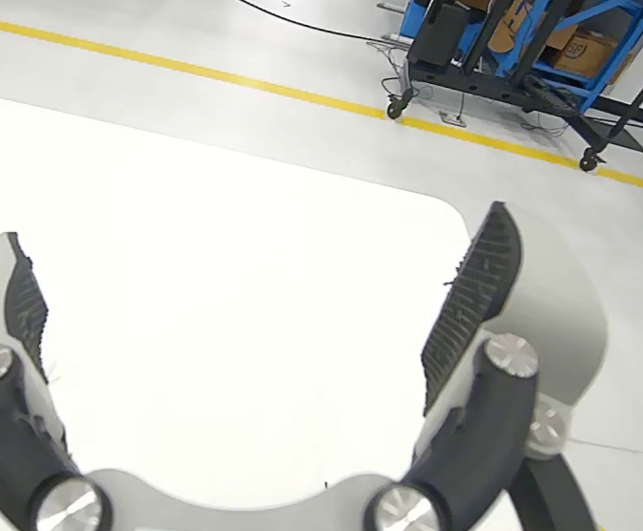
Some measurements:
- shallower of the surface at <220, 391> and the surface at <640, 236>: surface at <220, 391>
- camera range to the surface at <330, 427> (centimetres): 32.7
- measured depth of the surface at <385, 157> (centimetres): 192.3
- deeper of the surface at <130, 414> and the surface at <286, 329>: surface at <286, 329>
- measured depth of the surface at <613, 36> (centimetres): 259.1
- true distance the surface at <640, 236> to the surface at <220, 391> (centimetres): 210.9
